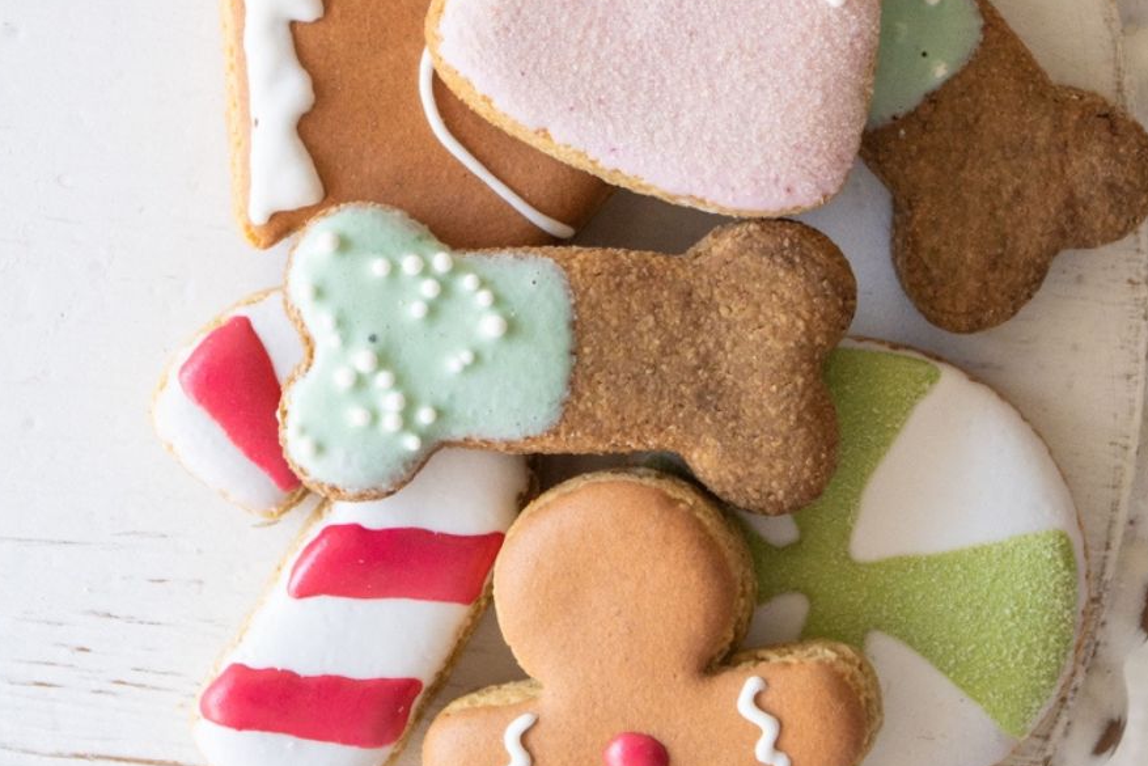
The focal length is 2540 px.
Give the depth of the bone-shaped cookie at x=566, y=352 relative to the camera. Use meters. 0.369 meters
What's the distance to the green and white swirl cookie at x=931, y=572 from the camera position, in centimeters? 38.6 centimeters
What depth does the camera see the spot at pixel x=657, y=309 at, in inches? 14.6 inches
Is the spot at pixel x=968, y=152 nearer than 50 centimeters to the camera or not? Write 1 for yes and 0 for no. 1
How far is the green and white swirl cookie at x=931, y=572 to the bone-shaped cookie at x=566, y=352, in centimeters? 6.8 centimeters
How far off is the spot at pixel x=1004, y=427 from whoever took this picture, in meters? 0.390 meters
